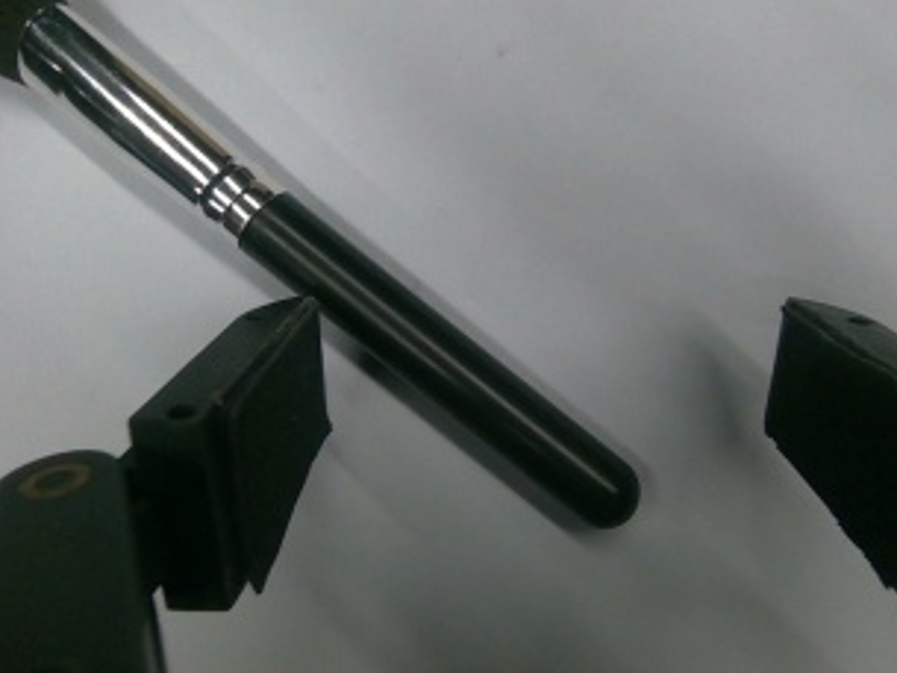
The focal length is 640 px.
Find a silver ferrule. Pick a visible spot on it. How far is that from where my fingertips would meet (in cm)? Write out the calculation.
Where the fingertips would meet: at (546, 357), depth ~ 11.2 cm
Silver ferrule: at (74, 66), depth ~ 9.6 cm
Ahead = object depth - fingertip depth = 9.6 - 11.2 = -1.6 cm
Right of the fingertips ~ -7.2 cm
Down from the fingertips ~ -4.5 cm
Total distance = sqrt(ahead**2 + right**2 + down**2) = sqrt((-1.6)**2 + (-7.2)**2 + (-4.5)**2) = 8.6 cm
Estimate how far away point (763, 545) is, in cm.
11.0
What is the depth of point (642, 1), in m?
0.11
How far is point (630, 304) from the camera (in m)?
0.11
